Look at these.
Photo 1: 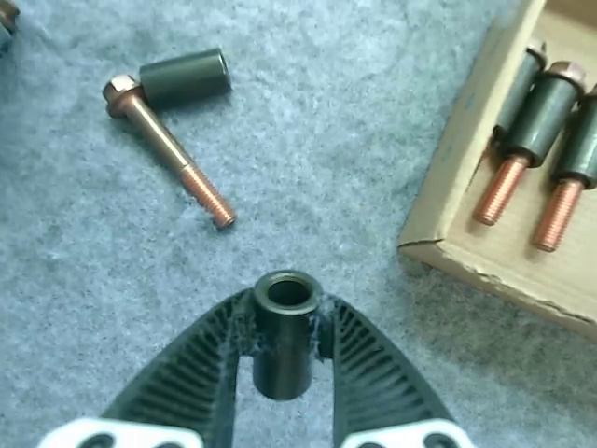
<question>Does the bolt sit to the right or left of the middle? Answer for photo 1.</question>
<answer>left</answer>
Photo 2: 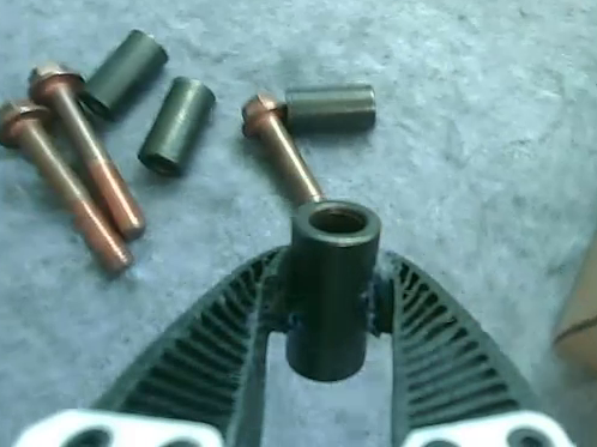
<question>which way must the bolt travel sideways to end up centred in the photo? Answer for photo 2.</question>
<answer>right</answer>
